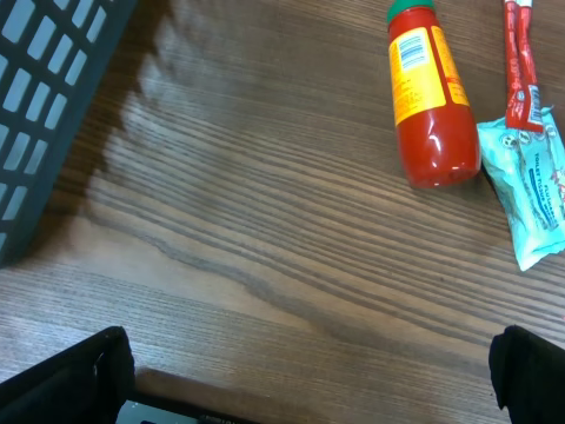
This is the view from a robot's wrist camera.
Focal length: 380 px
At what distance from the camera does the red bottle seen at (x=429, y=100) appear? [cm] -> It's about 27.7 cm away.
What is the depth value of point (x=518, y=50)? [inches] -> Estimated at 12.4 in.
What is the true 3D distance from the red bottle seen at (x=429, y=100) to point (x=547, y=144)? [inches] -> Around 4.5 in, point to point.
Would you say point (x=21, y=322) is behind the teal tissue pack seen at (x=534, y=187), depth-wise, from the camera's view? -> Yes
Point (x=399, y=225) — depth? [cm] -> Maybe 32.6 cm.
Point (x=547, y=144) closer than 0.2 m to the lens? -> No
